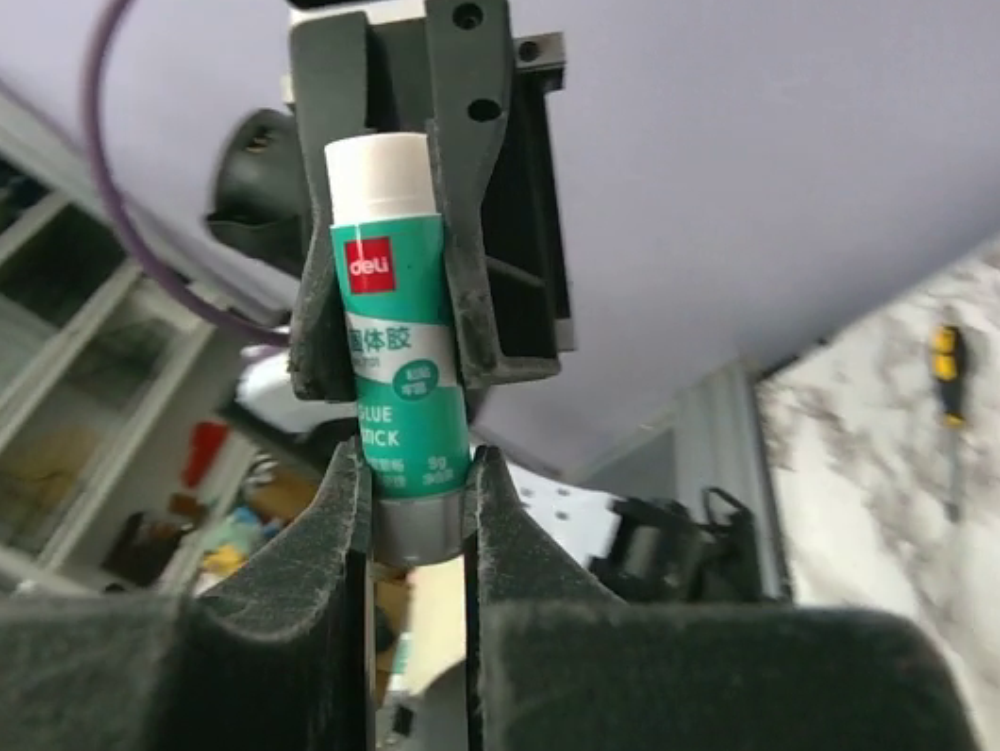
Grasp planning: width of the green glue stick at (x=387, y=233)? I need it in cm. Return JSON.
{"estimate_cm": 1.7}
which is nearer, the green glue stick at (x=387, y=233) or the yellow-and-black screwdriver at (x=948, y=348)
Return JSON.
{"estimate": "green glue stick"}
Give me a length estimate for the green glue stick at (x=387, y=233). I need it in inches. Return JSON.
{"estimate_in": 2.8}
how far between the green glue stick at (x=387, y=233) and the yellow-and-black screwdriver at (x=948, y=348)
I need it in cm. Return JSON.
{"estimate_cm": 56.5}
